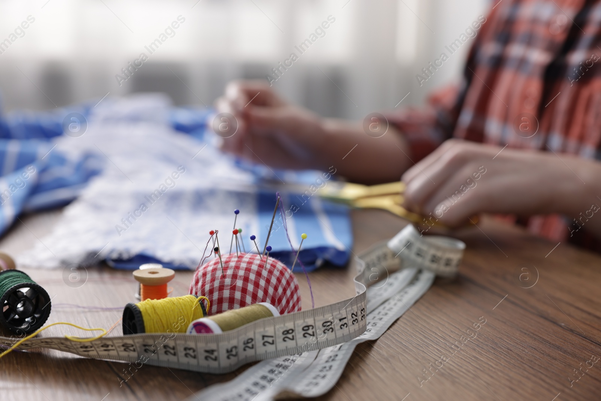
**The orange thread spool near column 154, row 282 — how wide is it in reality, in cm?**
2.0 centimeters.

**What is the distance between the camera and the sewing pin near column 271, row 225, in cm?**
38.5 centimeters.

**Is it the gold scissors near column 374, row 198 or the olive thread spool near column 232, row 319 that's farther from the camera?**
The gold scissors.

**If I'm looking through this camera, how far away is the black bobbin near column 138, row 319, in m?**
0.358 meters.

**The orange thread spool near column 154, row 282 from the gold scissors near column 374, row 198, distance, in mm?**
320 millimeters.

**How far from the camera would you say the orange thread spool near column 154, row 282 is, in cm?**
39.0 centimeters.

